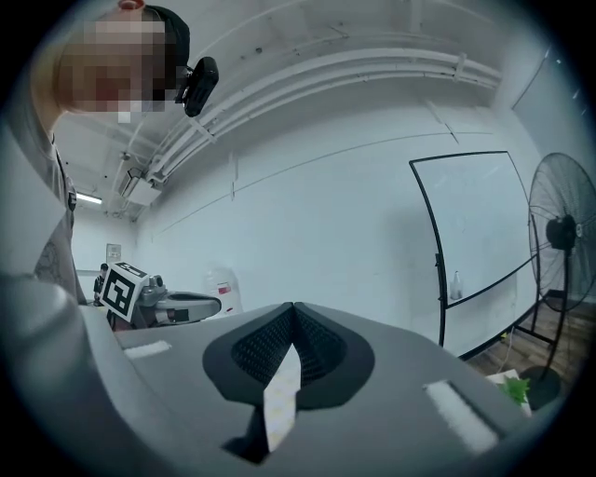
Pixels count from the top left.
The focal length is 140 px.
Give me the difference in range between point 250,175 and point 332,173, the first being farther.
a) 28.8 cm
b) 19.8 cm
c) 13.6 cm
a
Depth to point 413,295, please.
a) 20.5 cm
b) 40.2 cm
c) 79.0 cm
c
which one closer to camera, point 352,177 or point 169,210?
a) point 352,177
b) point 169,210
a
